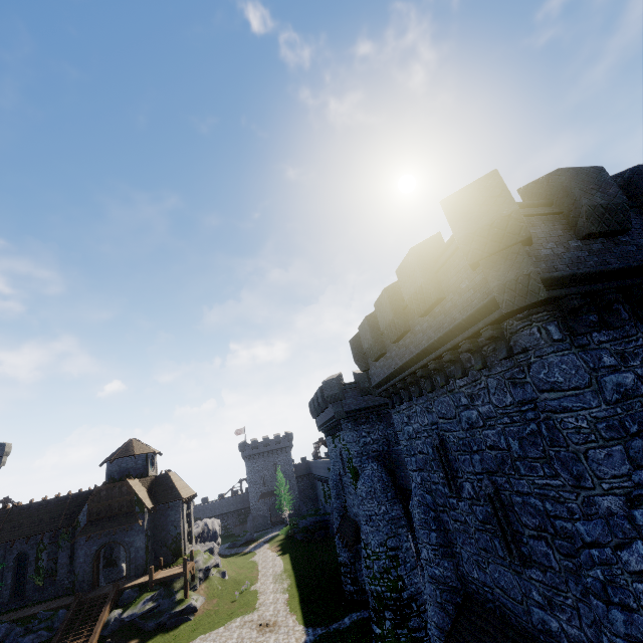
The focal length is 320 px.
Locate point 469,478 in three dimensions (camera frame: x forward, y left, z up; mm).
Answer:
(10148, -4678, -4963)

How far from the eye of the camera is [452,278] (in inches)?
347

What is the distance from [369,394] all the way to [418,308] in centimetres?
1662

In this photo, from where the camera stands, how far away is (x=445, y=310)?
9336 millimetres

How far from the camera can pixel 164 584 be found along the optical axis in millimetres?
31562

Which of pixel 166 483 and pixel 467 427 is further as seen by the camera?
pixel 166 483

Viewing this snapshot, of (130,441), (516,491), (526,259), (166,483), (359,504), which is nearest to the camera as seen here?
(526,259)

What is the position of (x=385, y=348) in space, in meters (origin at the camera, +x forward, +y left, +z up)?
(13.86, -2.75, -1.15)

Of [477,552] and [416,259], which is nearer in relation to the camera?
[416,259]

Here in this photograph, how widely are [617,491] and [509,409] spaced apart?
96.4 inches

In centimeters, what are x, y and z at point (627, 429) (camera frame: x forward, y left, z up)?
(638, -607, -214)

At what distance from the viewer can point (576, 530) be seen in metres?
6.73

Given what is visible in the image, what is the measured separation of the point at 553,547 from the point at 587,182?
860 centimetres

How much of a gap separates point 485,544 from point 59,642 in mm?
34795

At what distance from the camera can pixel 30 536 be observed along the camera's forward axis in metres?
33.6

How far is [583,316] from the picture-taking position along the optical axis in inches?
289

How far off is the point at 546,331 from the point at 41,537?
4872 centimetres

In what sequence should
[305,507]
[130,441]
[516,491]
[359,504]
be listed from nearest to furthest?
[516,491], [359,504], [130,441], [305,507]

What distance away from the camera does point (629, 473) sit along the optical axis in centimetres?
602

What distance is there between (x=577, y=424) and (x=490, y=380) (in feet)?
7.44

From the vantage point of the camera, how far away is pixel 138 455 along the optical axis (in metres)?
39.0

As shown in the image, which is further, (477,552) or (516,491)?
(477,552)

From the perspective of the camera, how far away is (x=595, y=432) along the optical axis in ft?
20.8
